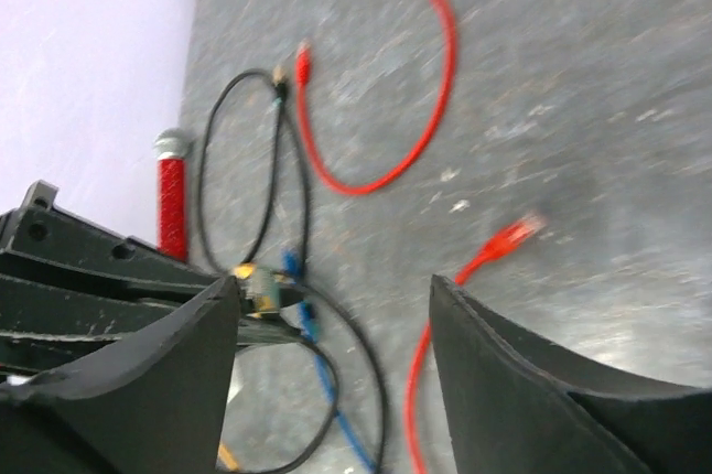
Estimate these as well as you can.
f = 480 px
The plug @ x=261, y=289, left or right of the fingertips, and how much in mm? A rough figure will do. Say it as you would aloud. left: twenty-eight millimetres
Give the depth of the plug @ x=261, y=289 relative to the camera. In mm, please. A rough figure will do. Say it as you would aloud. one hundred eighty-one millimetres
